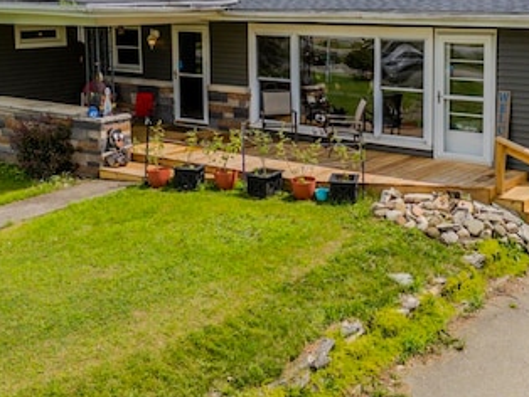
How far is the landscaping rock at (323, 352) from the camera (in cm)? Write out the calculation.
Opposite edges: (326, 338), (315, 369)
Real span ~ 25.9 cm
Span in the image = sqrt((326 - 315)**2 + (369 - 338)**2) = 33 px
Focal length ~ 760 px
Depth = focal length * real span / span in the image = 760 * 25.9 / 33 = 596.5 cm
